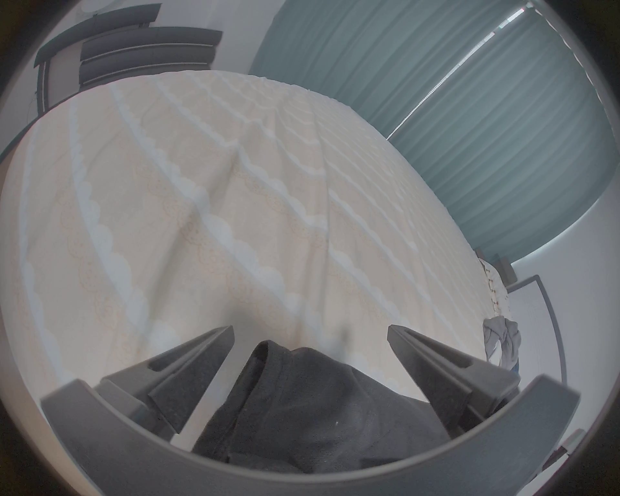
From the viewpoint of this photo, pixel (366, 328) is 14 centimeters away.
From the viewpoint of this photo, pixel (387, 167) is 47 centimeters away.
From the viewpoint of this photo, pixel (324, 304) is 13 centimeters away.
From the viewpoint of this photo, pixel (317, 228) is 17 centimeters away.
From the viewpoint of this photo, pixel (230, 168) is 15 centimeters away.
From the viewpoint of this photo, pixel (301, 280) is 13 centimeters away.
